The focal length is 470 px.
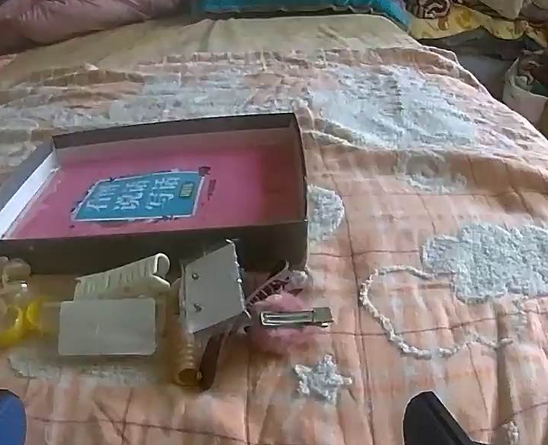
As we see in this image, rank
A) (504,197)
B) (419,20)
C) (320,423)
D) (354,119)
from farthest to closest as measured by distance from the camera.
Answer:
(419,20) > (354,119) > (504,197) > (320,423)

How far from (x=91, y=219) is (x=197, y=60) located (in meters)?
0.547

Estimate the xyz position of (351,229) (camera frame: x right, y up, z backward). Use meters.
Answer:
(0.065, -0.005, -0.388)

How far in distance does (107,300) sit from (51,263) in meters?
0.080

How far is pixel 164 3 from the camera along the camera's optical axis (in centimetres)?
136.6

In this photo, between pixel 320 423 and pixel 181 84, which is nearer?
pixel 320 423

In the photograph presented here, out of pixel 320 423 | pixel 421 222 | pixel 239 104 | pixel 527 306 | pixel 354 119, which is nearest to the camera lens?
pixel 320 423

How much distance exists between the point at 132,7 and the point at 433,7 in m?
1.055

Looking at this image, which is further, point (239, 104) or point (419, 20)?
point (419, 20)

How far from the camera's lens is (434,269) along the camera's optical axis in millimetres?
349

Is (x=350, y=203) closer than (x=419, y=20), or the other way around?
(x=350, y=203)

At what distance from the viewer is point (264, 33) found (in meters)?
1.069

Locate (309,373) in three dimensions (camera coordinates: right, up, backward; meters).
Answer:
(0.023, -0.092, -0.276)

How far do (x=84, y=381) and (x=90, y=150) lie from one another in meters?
0.334

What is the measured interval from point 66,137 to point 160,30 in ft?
2.755

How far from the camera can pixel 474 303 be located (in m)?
0.322

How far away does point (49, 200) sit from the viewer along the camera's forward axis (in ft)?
1.498

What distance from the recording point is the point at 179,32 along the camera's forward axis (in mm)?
1167

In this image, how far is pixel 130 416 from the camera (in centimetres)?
25.4

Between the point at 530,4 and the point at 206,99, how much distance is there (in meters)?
1.494

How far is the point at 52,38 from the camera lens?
1.316m

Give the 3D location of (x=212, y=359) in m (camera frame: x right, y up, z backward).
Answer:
(-0.037, -0.084, -0.275)

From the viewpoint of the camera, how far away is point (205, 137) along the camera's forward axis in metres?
0.525
